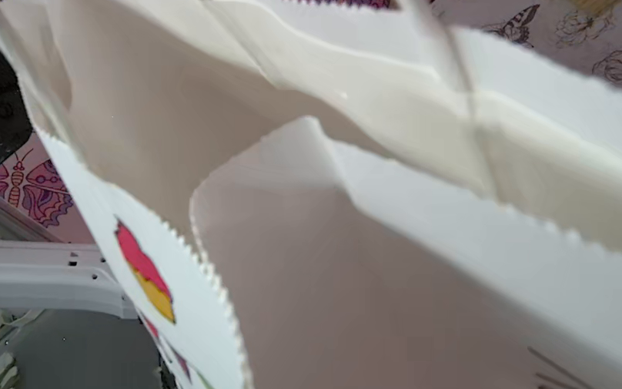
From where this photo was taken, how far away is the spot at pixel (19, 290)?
0.469 metres or so.
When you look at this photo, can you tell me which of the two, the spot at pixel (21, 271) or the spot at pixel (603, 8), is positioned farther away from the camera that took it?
The spot at pixel (603, 8), I'd say.
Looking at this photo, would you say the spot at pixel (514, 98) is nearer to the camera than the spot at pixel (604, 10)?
Yes.
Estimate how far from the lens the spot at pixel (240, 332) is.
The spot at pixel (240, 332) sits about 0.092 metres away.
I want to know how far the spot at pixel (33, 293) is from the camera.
It's about 0.474 metres away.
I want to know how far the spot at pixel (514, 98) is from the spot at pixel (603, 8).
Straight line: 0.602 metres.
